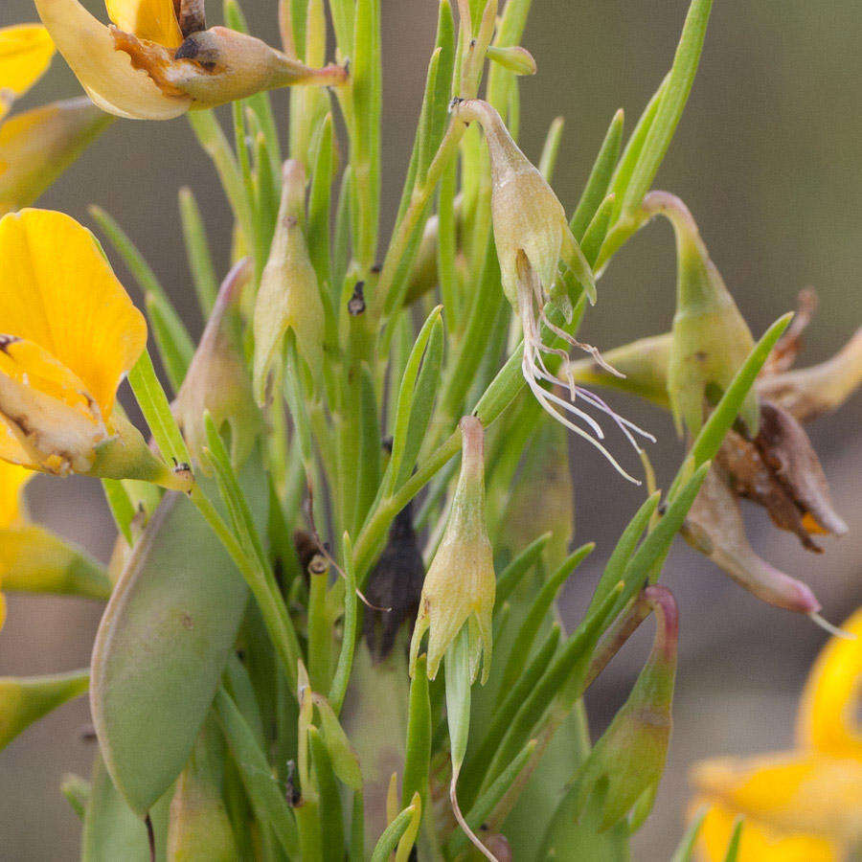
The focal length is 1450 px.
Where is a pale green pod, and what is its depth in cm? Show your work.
Location: (168, 643)
Opposite edges: (127, 801), (254, 456)
Span in pixels = √((254 − 127)² + (801 − 456)²) = 368 px
Actual span ≈ 1.6 cm
Depth = focal length × actual span ÷ span in pixels = 1450 × 1.6 ÷ 368 = 6.3 cm
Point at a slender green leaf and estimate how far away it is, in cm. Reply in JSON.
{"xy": [507, 716], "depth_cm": 6.9}
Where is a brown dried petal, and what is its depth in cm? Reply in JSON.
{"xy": [737, 551], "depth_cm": 7.0}
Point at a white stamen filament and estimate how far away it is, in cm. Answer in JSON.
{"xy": [541, 374], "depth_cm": 6.0}
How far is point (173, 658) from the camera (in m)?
0.063
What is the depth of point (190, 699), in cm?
6.3
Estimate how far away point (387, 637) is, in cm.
6.9
